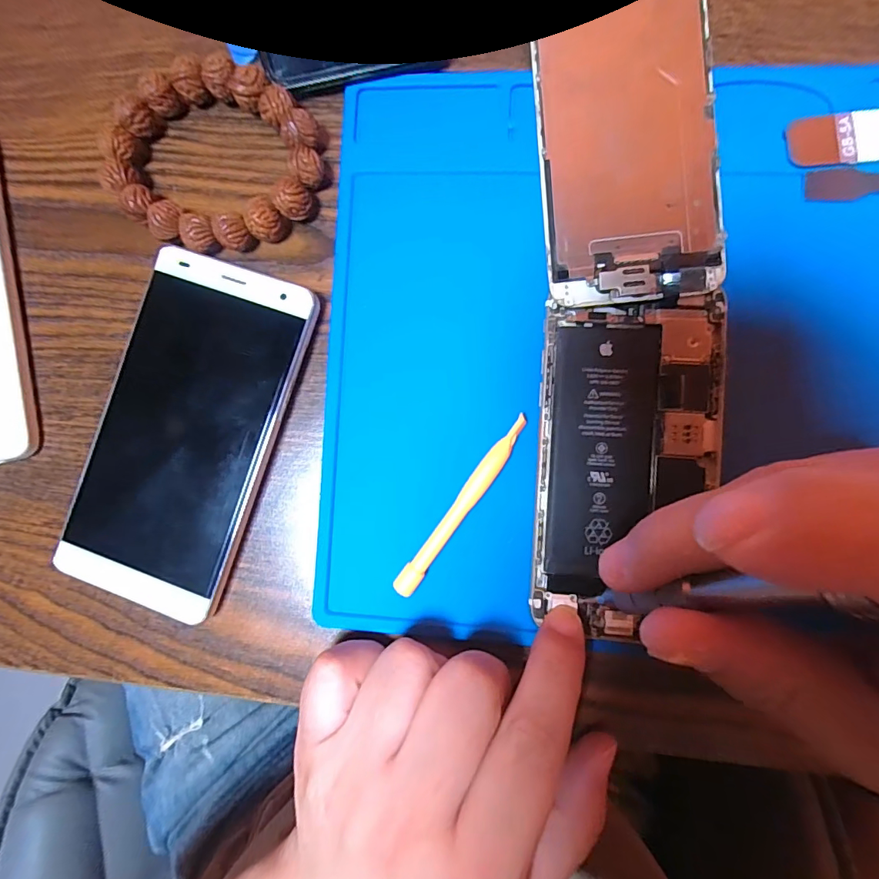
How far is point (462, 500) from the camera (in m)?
0.174
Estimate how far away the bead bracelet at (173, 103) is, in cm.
18.9
